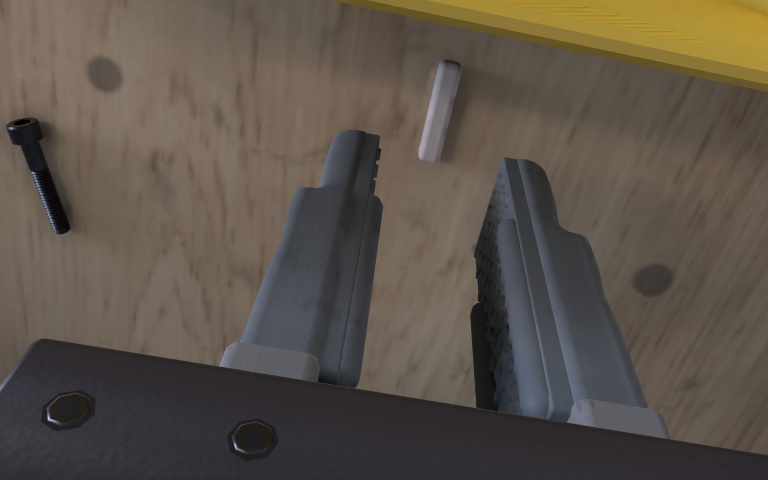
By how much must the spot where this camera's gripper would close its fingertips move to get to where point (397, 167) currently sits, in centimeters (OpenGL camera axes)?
(-0.7, 1.3, -5.5)

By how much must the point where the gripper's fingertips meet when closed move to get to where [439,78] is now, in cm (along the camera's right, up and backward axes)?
(0.5, 3.7, -3.3)

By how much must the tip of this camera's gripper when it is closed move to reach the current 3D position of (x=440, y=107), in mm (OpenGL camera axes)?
(6, 29, -37)

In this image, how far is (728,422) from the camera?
25.2 cm

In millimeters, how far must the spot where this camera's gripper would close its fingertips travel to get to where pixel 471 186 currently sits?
60

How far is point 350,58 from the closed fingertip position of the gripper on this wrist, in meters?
0.06

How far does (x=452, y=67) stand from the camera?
184mm

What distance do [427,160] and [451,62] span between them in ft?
0.10

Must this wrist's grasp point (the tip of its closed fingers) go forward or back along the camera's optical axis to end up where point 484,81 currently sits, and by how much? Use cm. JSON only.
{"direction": "forward", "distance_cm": 4.0}

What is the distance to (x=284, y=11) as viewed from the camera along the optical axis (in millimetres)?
186

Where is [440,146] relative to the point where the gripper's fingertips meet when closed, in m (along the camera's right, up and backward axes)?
(0.006, 0.019, -0.043)

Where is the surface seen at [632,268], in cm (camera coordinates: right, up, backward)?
(8.8, -1.0, -22.1)

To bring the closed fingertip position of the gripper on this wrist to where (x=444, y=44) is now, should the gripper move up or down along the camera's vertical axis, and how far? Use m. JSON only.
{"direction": "up", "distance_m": 0.048}

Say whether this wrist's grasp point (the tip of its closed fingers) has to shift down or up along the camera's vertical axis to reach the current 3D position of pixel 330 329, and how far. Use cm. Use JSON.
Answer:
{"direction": "down", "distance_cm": 2.4}

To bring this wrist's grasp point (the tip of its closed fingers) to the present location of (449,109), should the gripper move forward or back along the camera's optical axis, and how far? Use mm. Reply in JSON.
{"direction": "forward", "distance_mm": 37}

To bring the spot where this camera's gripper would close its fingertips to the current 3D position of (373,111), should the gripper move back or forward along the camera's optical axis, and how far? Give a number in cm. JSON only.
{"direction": "forward", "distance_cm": 4.6}

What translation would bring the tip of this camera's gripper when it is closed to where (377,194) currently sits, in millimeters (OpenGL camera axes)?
(-13, 5, -60)

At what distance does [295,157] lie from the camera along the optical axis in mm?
208
